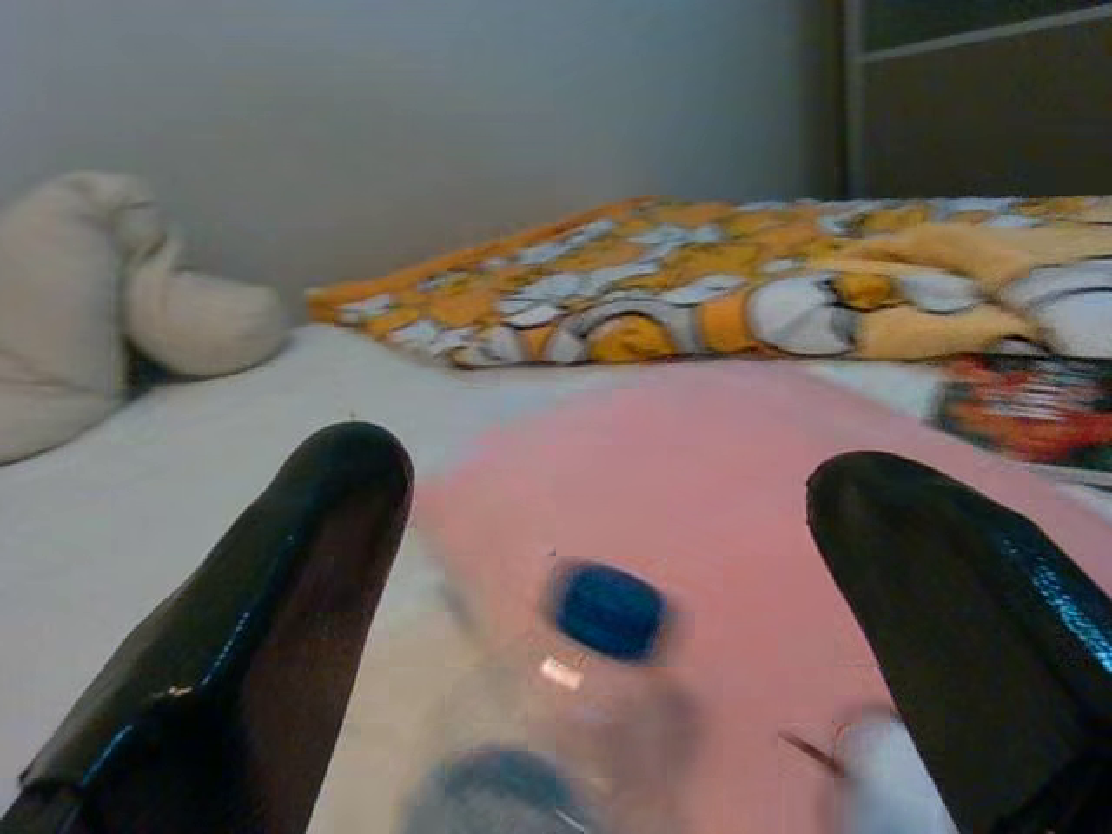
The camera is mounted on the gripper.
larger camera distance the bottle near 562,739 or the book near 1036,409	the book
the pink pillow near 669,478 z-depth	26.8 cm
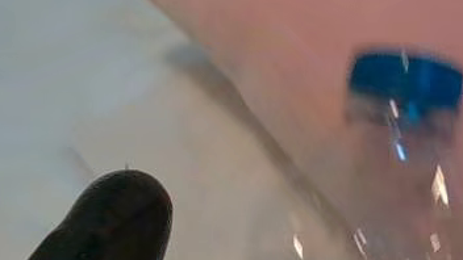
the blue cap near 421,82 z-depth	13.7 cm
